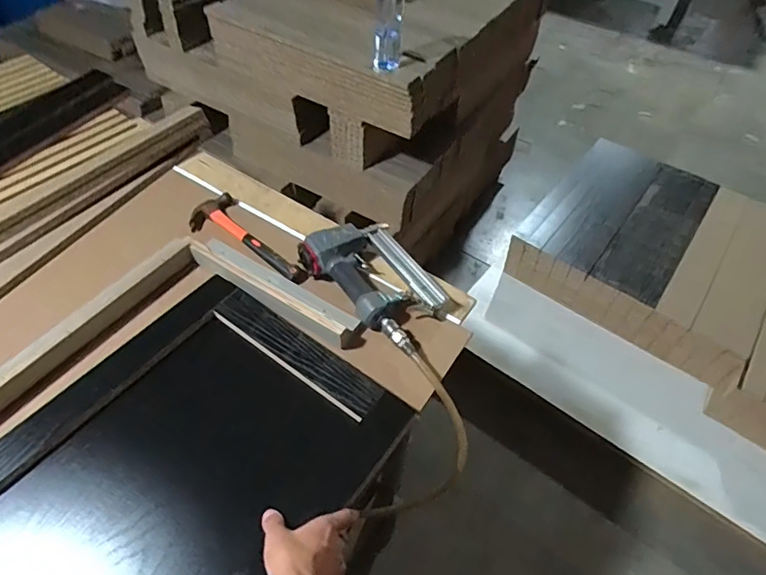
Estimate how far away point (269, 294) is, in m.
0.80
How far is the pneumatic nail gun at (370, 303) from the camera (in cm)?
84.3
